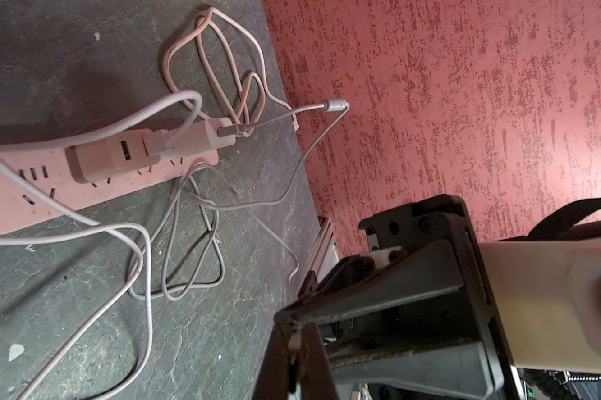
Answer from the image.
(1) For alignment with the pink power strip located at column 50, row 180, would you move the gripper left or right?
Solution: left
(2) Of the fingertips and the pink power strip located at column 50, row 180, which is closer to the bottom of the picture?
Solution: the fingertips
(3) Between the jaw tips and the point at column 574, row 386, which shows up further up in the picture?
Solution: the jaw tips
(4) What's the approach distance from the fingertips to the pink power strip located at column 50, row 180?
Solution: 11.4 cm
